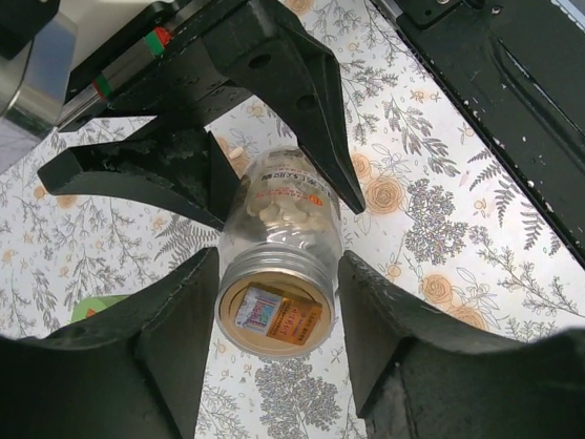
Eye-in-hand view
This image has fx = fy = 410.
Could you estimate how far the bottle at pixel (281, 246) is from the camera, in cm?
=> 13.7 cm.
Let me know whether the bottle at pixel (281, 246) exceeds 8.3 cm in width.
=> No.
